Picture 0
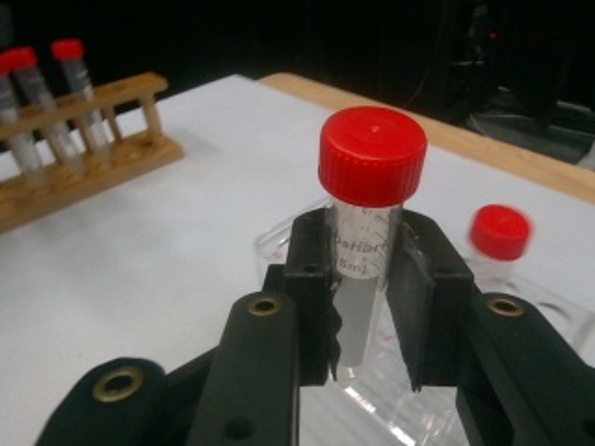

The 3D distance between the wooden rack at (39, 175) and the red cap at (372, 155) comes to 410 millimeters.
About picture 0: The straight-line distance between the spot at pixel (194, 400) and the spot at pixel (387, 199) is 46 millimeters.
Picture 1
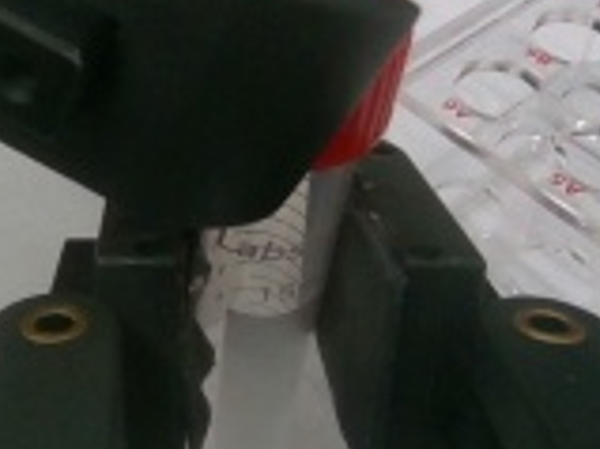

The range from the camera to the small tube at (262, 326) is 107 millimeters.
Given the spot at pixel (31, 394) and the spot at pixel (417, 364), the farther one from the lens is the spot at pixel (417, 364).
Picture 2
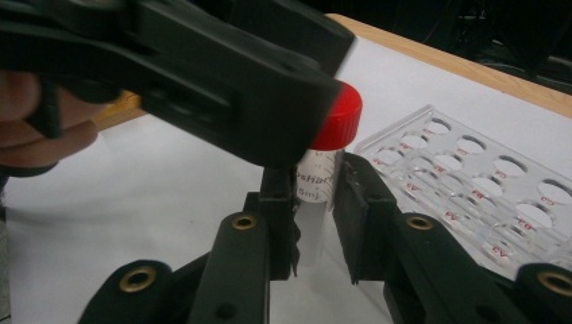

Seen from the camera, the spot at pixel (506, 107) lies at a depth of 332 millimeters.
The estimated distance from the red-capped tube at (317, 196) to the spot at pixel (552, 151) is 315 millimeters.
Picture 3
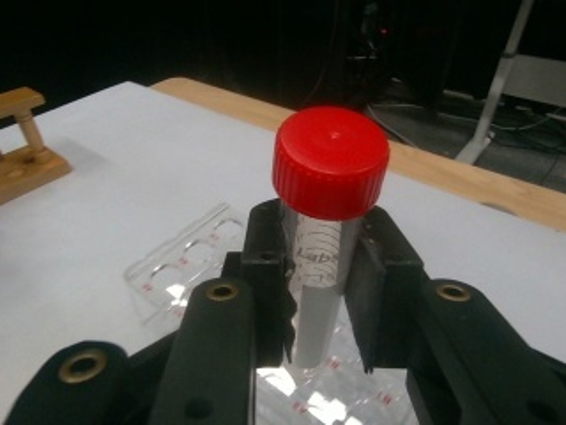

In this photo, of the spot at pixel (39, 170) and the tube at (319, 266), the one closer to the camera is the tube at (319, 266).
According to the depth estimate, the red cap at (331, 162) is 56 millimeters from the camera.
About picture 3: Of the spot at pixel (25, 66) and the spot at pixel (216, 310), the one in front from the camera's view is the spot at pixel (216, 310).
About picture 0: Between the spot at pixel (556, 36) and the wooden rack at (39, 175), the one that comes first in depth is the wooden rack at (39, 175).
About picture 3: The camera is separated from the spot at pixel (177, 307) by 188 millimeters.
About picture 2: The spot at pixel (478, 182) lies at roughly 164 millimeters from the camera.
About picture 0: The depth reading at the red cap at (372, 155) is 61 millimeters.
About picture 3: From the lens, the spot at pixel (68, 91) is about 1128 millimeters away.
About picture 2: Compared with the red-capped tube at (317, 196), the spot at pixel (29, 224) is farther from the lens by 156 millimeters.
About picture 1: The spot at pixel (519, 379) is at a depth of 83 millimeters.
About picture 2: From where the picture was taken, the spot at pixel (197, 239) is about 222 millimeters away.
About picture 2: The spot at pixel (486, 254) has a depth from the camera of 135 millimeters.
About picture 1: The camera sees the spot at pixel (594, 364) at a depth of 87 millimeters.
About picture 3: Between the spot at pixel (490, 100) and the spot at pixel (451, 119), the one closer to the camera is the spot at pixel (490, 100).
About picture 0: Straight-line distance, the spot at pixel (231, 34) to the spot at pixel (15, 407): 1324 millimeters.
